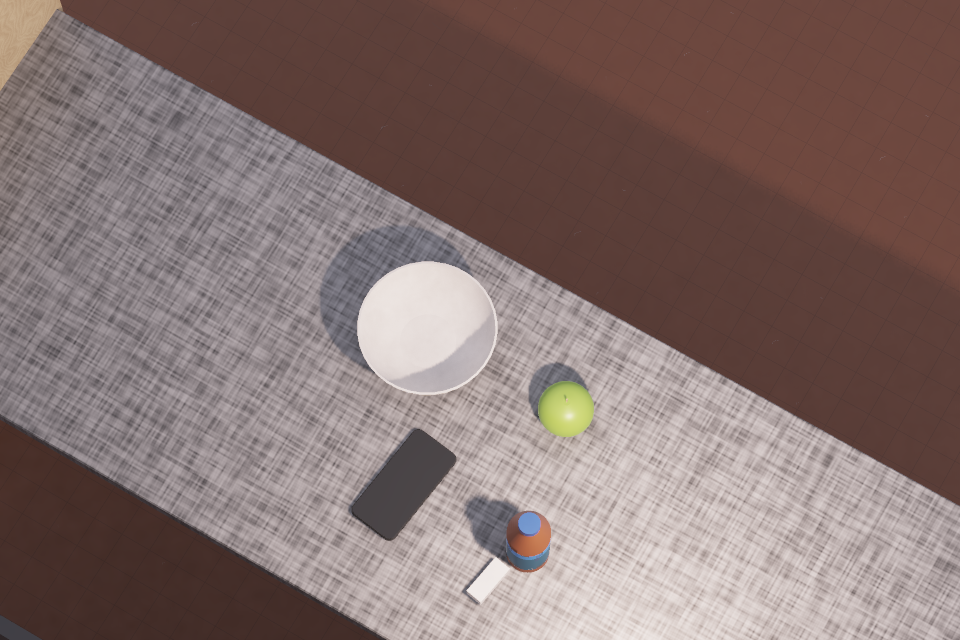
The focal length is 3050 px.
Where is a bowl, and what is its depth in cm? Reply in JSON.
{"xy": [427, 328], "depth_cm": 431.7}
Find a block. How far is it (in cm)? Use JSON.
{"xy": [488, 580], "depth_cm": 418.9}
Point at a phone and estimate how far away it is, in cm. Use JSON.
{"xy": [403, 484], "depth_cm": 424.0}
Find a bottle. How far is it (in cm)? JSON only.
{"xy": [528, 541], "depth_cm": 409.1}
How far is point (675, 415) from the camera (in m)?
4.281
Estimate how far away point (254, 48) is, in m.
5.225
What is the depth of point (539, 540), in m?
4.097
